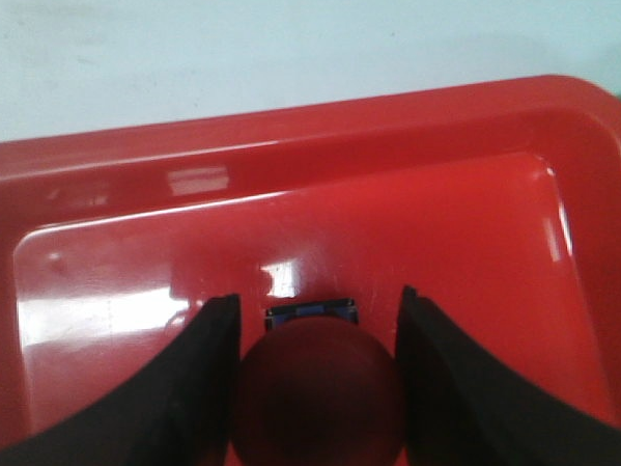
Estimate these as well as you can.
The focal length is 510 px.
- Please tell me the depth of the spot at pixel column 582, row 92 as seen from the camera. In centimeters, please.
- 20.0 centimeters
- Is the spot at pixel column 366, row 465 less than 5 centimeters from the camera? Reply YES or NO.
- NO
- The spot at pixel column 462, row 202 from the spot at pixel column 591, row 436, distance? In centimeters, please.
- 16.5 centimeters
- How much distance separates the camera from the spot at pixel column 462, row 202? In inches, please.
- 8.8 inches
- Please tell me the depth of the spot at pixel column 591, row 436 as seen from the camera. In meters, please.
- 0.067 meters
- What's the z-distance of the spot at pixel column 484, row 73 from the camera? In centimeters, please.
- 22.7 centimeters
